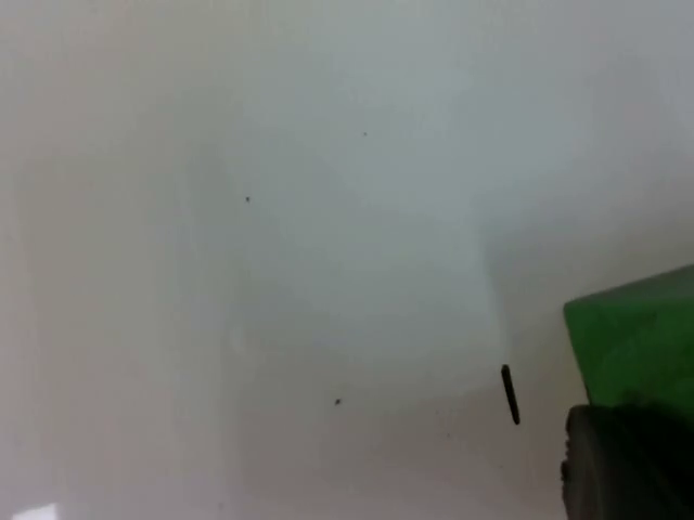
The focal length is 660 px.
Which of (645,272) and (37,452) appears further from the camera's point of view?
(645,272)

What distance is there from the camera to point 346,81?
0.147 m

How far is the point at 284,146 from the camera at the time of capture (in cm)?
14.4

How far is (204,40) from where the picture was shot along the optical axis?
0.144 m

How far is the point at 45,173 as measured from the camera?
136 mm

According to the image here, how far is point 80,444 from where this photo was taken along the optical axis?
0.431 ft

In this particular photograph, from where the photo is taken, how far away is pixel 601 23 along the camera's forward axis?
6.22 inches

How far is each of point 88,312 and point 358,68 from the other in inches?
3.04

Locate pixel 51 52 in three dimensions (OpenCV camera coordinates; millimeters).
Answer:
(-62, -45, 139)

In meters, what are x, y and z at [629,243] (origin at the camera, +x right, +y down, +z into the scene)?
(0.063, -0.007, 0.153)

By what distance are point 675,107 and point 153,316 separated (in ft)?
0.420

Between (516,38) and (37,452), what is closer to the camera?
(37,452)

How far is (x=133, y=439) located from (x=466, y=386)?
0.228ft

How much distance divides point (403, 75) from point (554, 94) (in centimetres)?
3.6

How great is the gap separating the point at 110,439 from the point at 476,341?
0.256ft

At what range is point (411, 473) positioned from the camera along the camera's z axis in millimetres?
140

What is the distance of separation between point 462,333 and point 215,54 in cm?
8.0

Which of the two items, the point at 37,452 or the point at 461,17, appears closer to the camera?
the point at 37,452

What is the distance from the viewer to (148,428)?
0.438 ft

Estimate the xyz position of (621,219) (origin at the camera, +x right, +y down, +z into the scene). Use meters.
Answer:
(0.062, -0.012, 0.153)

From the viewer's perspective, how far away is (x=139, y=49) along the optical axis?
0.142 metres
